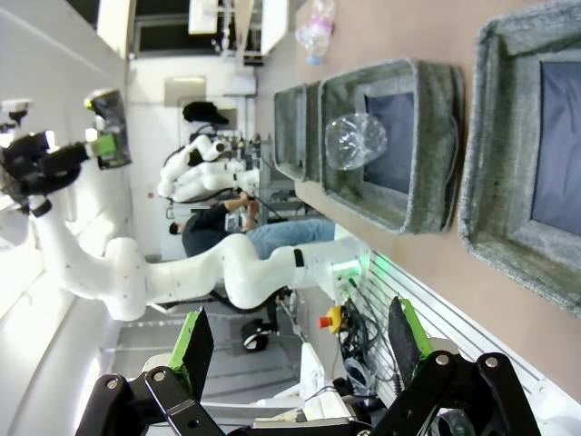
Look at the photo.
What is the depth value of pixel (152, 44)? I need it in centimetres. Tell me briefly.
The estimated depth of pixel (152, 44) from the camera is 507cm.
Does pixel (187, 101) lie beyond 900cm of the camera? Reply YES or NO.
NO
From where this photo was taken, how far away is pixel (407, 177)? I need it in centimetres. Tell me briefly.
Along the camera's viewing axis, pixel (407, 177) is 48cm out.
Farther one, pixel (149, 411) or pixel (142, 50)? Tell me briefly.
Comparing pixel (142, 50) and pixel (149, 411), the more distant object is pixel (142, 50).
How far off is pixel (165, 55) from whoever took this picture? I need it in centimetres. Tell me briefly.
The range from the camera to pixel (165, 55) is 516cm.
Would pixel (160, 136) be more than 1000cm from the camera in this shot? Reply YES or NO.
NO
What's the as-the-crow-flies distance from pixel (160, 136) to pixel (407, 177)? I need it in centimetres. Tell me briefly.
Pixel (160, 136) and pixel (407, 177) are 569cm apart.
